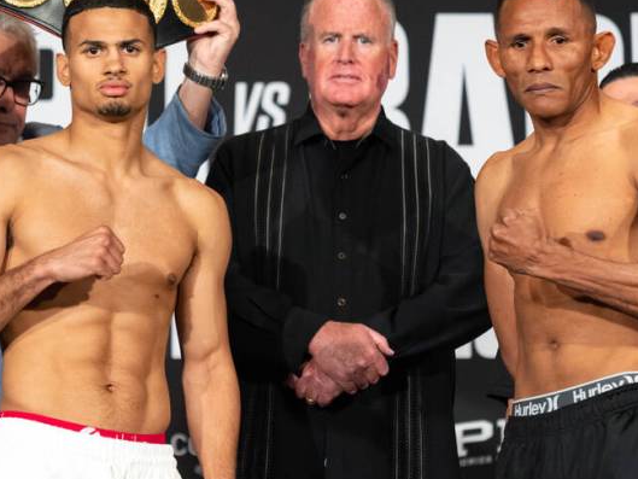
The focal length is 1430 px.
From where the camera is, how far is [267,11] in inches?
188

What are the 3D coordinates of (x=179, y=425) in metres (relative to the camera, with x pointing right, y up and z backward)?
(-0.45, -0.60, -4.59)

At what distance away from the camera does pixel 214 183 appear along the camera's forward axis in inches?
137

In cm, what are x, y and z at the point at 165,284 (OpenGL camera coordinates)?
(-29, -8, -270)

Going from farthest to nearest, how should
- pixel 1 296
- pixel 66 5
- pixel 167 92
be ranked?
1. pixel 167 92
2. pixel 66 5
3. pixel 1 296

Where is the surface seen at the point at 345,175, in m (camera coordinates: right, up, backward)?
(0.06, 0.15, -3.42)

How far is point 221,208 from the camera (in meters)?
2.84

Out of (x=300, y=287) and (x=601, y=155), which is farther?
(x=300, y=287)

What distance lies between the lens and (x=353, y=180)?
3.42 metres

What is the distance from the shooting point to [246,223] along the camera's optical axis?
3388 millimetres

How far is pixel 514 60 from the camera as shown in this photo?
9.42ft

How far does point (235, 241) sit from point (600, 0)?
1.95 m

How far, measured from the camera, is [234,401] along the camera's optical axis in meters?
2.78

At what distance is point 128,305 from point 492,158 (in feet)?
2.92

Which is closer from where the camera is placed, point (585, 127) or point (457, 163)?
point (585, 127)

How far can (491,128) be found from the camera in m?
4.73

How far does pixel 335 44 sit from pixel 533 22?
2.32ft

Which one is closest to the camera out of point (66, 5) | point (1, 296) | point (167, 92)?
point (1, 296)

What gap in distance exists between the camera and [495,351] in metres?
4.64

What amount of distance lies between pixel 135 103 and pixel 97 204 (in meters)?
0.22

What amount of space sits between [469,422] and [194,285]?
203 cm

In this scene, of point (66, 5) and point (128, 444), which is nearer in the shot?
point (128, 444)

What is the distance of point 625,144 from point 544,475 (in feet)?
2.15
